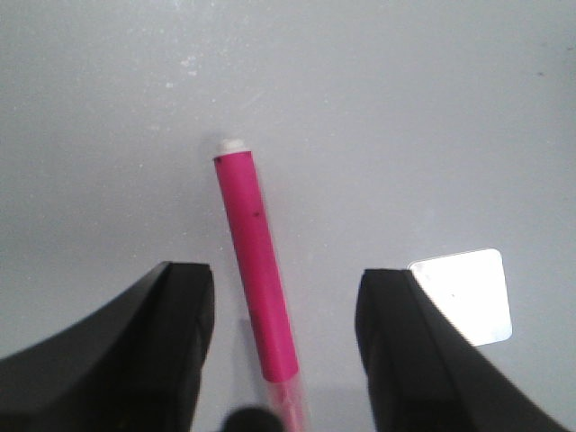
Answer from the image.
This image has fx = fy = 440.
**checking depth order, the point at (192, 412) or the point at (472, 205) nearer the camera?**
point at (192, 412)

**From the camera's point of view, is the point at (307, 31) more than 32 cm away? Reply YES or NO.**
NO

**If I'm looking through this camera, how far away is the point at (375, 347)? (in centimeters) No need to be exact. Just the number.**
9

**the camera and the point at (29, 69) less than 34 cm apart? Reply YES or NO.**
YES

